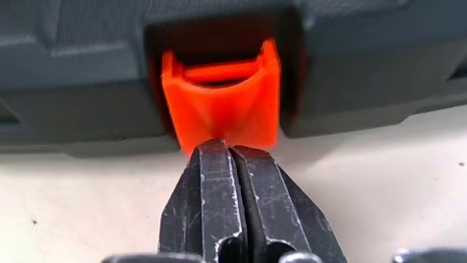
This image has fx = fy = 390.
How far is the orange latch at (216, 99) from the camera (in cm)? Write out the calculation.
Physical size: about 2.6 cm
Opposite edges: (167, 106), (279, 92)
Apparent size = sqrt((279 - 167)^2 + (106 - 92)^2) = 113 px
Distance from the camera = focal length * physical size / apparent size = 390 * 2.6 / 113 = 9.0 cm
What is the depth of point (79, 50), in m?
0.08
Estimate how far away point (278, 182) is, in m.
0.07
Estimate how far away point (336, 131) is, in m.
0.12
